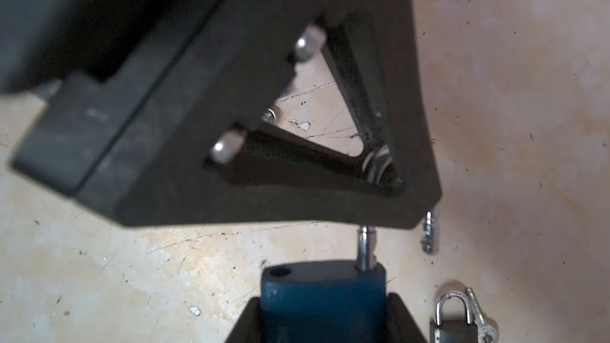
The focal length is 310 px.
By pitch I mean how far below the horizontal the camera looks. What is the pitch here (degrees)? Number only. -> 87
